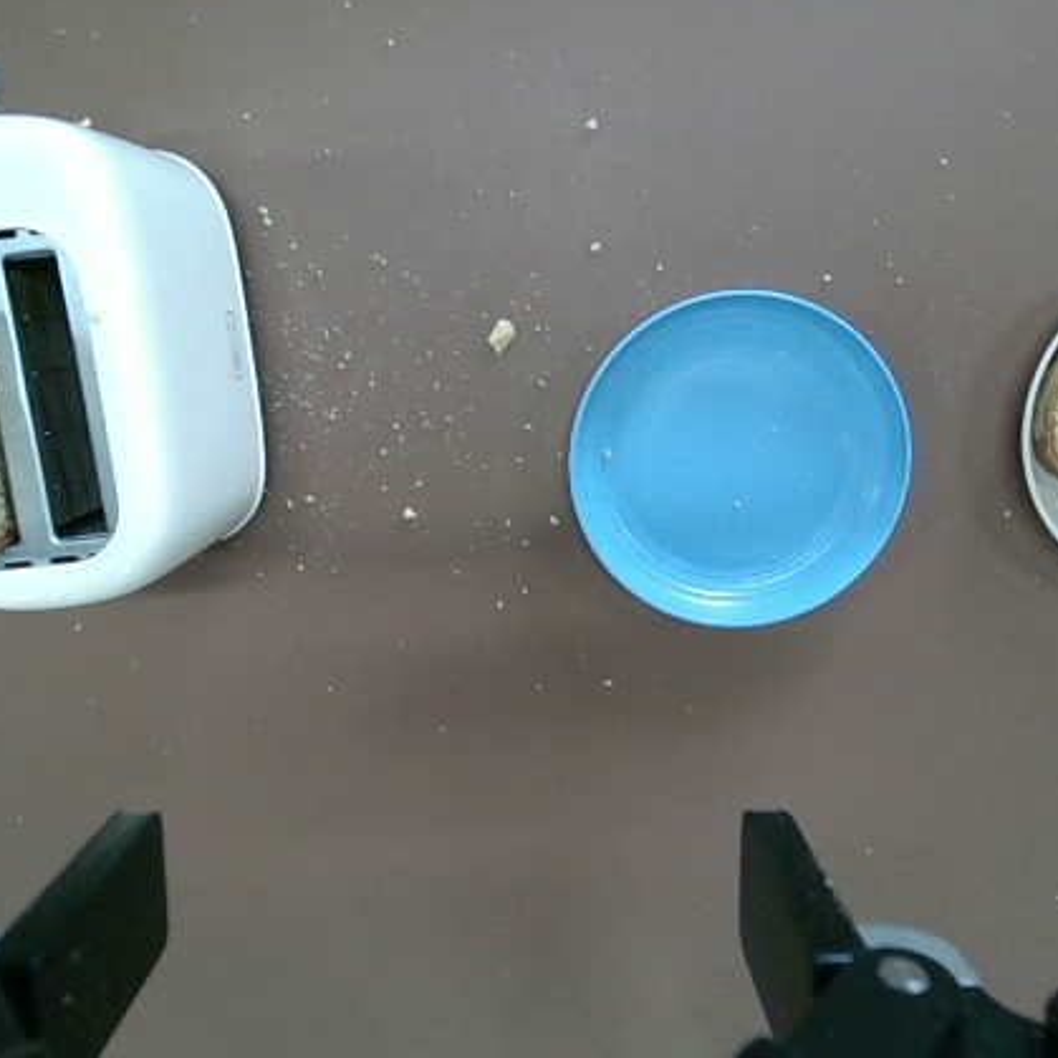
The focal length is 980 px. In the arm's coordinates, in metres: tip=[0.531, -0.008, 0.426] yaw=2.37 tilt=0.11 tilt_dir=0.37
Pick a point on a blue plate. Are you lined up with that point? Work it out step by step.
Blue plate: at (743, 453)
Going straight down, the gripper lands at: (533, 433)
Gap right in the image ≈ 0.124 m
Gap up in the image ≈ -0.013 m
Image right, in the arm's axes = (cos(yaw), sin(yaw)) = (cos(2.37), sin(2.37)) = (-0.717, 0.697)
Image up, in the arm's axes = (-sin(yaw), cos(yaw)) = (-0.697, -0.717)
Move = gap right × image right + gap up × image up = 0.124 × (-0.717, 0.697) + (-0.013) × (-0.697, -0.717) = (-0.080, 0.096) m
Target = tip + move = (0.531, -0.008) + (-0.080, 0.096) = (0.451, 0.088) m
Distance to move = √((-0.080)² + 0.096²) = 0.125 m
Lined up (within 0.02 m)? 0.125 ≥ 0.02, so no
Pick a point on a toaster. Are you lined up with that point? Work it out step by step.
Toaster: at (87, 243)
Going straight down, the gripper lands at: (533, 433)
Gap right in the image ≈ -0.186 m
Gap up in the image ≈ 0.111 m
Image right, in the arm's axes = (cos(yaw), sin(yaw)) = (cos(2.37), sin(2.37)) = (-0.717, 0.697)
Image up, in the arm's axes = (-sin(yaw), cos(yaw)) = (-0.697, -0.717)
Move = gap right × image right + gap up × image up = -0.186 × (-0.717, 0.697) + 0.111 × (-0.697, -0.717) = (0.056, -0.209) m
Target = tip + move = (0.531, -0.008) + (0.056, -0.209) = (0.587, -0.217) m
Distance to move = √(0.056² + (-0.209)²) = 0.216 m
Lined up (within 0.02 m)? 0.216 ≥ 0.02, so no
